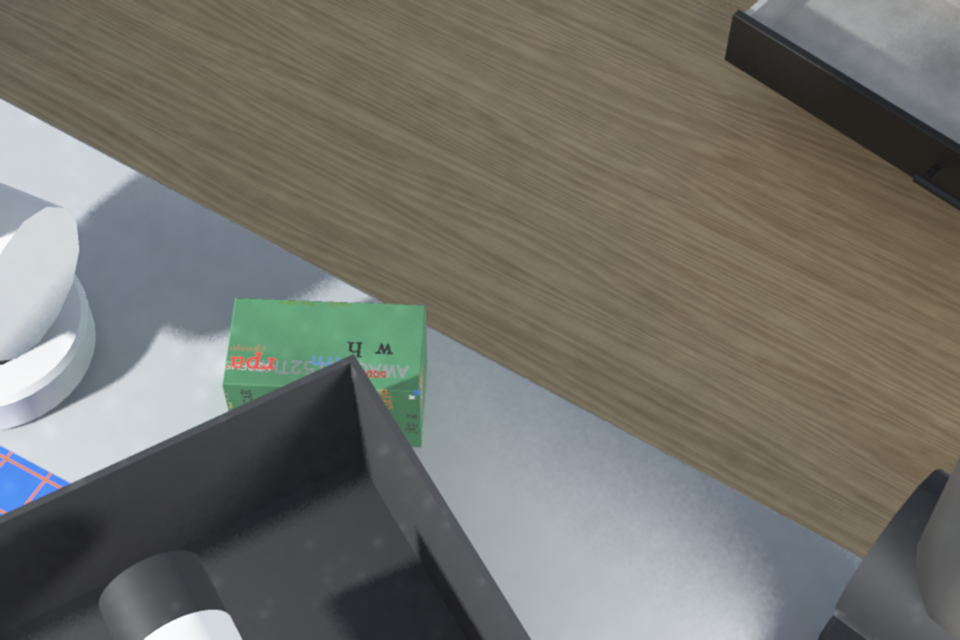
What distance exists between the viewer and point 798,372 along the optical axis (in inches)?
74.45

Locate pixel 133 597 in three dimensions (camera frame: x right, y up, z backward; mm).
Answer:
(-183, -147, -880)

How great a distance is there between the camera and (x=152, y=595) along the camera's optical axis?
2.881ft

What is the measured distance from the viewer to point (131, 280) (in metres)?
1.147

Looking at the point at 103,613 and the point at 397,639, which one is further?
the point at 397,639

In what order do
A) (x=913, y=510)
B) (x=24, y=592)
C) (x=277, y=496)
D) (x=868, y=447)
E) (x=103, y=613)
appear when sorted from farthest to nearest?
(x=868, y=447) → (x=277, y=496) → (x=24, y=592) → (x=103, y=613) → (x=913, y=510)

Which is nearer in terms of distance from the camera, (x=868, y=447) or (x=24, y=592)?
(x=24, y=592)

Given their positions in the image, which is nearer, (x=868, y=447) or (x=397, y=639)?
(x=397, y=639)

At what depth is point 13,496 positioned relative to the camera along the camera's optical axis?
1.052m

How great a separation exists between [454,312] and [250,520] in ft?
2.984

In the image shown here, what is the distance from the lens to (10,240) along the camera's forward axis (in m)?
0.970

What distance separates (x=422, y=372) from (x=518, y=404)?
0.262 feet

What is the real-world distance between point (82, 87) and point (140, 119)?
96 millimetres

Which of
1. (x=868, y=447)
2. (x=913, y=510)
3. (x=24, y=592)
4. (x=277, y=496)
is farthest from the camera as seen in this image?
(x=868, y=447)

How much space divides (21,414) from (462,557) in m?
0.330

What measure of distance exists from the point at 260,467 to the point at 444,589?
13.3 centimetres

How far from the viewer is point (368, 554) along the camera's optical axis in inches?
40.48

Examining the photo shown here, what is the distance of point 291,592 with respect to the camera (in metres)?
1.013

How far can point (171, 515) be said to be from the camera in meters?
0.995

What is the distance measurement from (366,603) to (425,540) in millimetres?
61

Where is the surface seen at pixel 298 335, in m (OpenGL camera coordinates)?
(-0.113, -0.010, -1.039)

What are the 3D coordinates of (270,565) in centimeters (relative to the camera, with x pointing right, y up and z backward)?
(-12.9, -15.1, -102.3)

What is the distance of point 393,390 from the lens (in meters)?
1.018
